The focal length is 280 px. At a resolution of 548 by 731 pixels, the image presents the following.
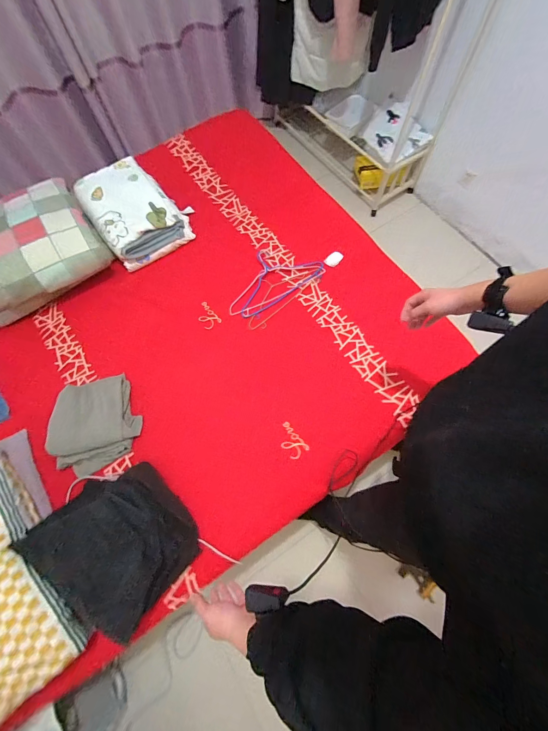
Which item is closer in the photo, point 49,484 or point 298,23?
point 49,484

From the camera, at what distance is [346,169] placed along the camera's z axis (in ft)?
7.068

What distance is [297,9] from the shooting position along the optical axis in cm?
149.6

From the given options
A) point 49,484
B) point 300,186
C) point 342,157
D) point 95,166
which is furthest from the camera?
point 342,157

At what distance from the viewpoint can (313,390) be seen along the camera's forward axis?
1.084 m

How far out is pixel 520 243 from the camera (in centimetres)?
165.1

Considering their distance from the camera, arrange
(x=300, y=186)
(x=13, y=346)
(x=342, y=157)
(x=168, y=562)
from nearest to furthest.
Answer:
(x=168, y=562) → (x=13, y=346) → (x=300, y=186) → (x=342, y=157)

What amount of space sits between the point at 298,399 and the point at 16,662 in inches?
39.09

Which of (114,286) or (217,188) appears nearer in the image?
(114,286)

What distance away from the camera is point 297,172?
1.408 metres

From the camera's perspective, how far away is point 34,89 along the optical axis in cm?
147.2

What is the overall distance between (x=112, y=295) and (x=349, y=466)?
1182mm

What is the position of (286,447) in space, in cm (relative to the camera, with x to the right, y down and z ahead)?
(4.4, 29.3, 100.6)

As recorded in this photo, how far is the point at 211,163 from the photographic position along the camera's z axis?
57.09 inches

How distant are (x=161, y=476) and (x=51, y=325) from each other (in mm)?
815

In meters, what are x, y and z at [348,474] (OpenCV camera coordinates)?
(0.256, 0.375, 0.972)

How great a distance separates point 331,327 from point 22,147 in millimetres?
2084

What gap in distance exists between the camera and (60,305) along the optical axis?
47.66 inches

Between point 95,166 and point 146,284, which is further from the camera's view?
point 95,166

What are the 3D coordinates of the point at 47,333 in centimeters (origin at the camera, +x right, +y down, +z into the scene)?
(-95.0, -13.3, 118.9)

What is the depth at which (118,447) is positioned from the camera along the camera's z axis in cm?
99.4

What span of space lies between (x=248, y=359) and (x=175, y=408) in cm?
33.8

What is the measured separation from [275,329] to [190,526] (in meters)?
0.754
